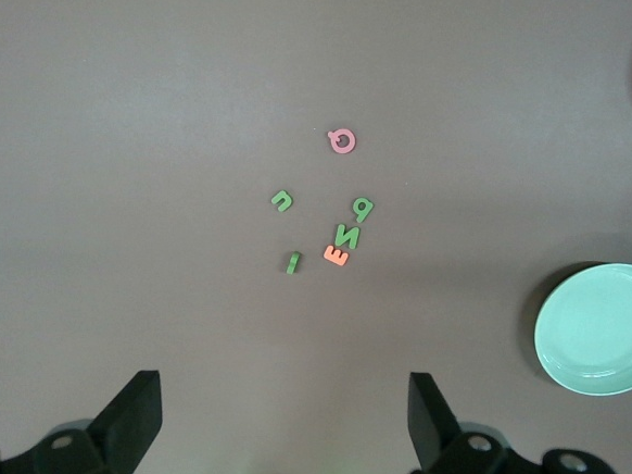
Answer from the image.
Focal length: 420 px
Taking depth into account, the point at (x=510, y=34) and the point at (x=60, y=103) are 61.7 centimetres apart.
The straight-line distance between the point at (x=518, y=290) and the point at (x=209, y=391) is 49.5 centimetres.
From where the picture was taken, the point at (x=371, y=312) is about 62.6 centimetres away.
From the viewpoint of this photo, the point at (x=60, y=103) is 58.2 centimetres away.
Between the point at (x=400, y=146) and the point at (x=197, y=459), the object deeper in the scene is the point at (x=197, y=459).
For the point at (x=209, y=391) versus the point at (x=510, y=34), closer to the camera is the point at (x=510, y=34).
The distance between the lens and the point at (x=518, y=290) is 61.0 centimetres.
Between the point at (x=197, y=459) and the point at (x=400, y=146), the distance is 59.3 centimetres.
